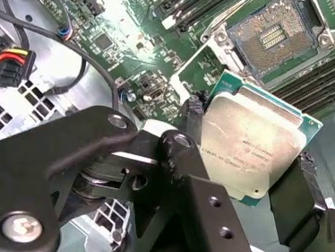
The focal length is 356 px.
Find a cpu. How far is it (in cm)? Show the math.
Position in the image: (249, 141)
Opposite edges: (206, 100), (287, 169)
Size in the image = √((287 − 206)² + (169 − 100)²) = 106 px
Real size ≈ 4.5 cm
Depth = focal length × real size / size in the image = 356 × 4.5 / 106 = 15.1 cm
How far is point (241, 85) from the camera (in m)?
0.142
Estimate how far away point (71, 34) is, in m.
0.277
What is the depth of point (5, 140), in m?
0.077
